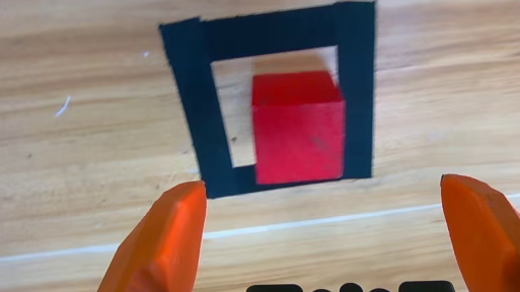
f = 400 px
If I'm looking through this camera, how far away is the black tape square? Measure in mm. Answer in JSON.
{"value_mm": 199}
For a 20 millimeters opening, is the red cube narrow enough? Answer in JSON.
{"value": false}
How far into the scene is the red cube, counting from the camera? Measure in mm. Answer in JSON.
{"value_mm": 173}
